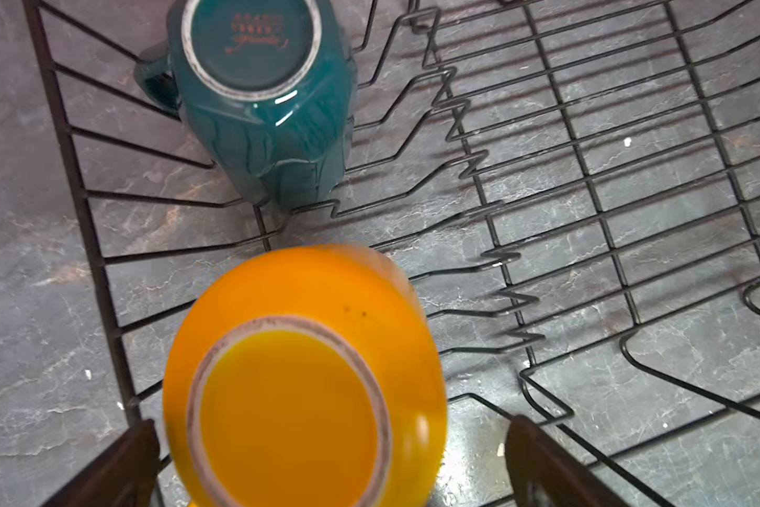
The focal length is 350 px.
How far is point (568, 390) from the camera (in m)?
0.257
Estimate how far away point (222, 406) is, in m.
0.087
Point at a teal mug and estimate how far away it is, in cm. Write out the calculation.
Pixel: (262, 77)
Edge pixels: (201, 144), (336, 18)
Apparent span = sqrt((336 - 201)^2 + (144 - 18)^2) = 185 px
Physical span: about 6.3 cm
Depth = focal length * physical span / apparent span = 350 * 6.3 / 185 = 11.9 cm
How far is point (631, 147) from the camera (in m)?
0.277
